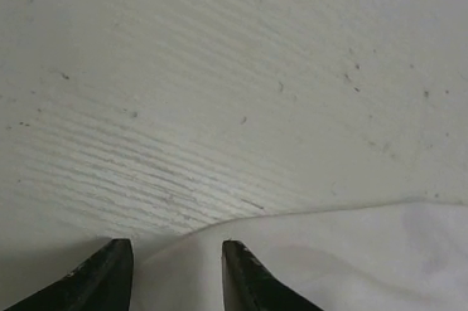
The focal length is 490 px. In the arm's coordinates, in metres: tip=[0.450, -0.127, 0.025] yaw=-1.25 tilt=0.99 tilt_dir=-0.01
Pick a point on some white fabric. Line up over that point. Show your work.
White fabric: pixel (409, 266)
Spot straight below the gripper: (158, 249)
Error right in the picture ≈ 0.113 m
Error up in the picture ≈ -0.011 m
Picture right, in the arm's axes = (cos(yaw), sin(yaw)) = (cos(-1.25), sin(-1.25)) = (0.315, -0.949)
Picture up, in the arm's axes = (-sin(yaw), cos(yaw)) = (0.949, 0.315)
Move = error right × picture right + error up × picture up = 0.113 × (0.315, -0.949) + (-0.011) × (0.949, 0.315) = (0.025, -0.111) m
New position = tip + move = (0.450, -0.127) + (0.025, -0.111) = (0.475, -0.238) m
Length of the move = √(0.025² + (-0.111)²) = 0.114 m
Lined up already (within 0.02 m)? 0.114 ≥ 0.02, so no
